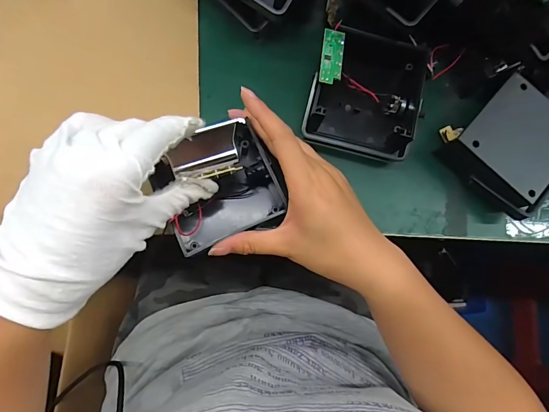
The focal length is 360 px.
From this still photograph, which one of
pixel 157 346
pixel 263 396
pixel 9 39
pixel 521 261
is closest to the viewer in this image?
pixel 263 396

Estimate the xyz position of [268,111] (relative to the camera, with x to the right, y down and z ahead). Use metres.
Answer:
(-0.004, -0.066, 0.250)

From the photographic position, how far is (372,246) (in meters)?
0.26

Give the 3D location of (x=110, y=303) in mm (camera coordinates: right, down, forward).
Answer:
(-232, 137, 504)

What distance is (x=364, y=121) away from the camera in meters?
0.32

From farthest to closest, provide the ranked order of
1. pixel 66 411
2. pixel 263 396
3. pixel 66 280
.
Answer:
1. pixel 66 411
2. pixel 263 396
3. pixel 66 280

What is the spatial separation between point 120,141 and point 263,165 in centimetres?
11.2

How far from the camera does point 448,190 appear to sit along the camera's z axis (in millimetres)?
321

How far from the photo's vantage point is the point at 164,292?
0.45 meters

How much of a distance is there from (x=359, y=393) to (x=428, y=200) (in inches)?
6.82

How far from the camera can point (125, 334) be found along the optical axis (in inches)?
18.32

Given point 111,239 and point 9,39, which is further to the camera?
point 9,39

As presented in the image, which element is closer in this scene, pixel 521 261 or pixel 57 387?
pixel 57 387

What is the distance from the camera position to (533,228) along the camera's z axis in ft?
1.06

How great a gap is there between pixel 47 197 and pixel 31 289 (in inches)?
1.95

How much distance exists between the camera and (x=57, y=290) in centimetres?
19.2

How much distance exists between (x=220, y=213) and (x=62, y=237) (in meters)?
0.18

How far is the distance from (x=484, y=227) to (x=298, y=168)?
0.20 meters

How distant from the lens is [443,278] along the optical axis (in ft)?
3.51

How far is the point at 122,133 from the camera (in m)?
0.20

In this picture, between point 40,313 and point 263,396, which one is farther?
point 263,396

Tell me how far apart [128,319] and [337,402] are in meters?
0.32

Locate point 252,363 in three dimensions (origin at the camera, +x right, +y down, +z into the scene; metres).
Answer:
(-0.018, 0.132, 0.300)
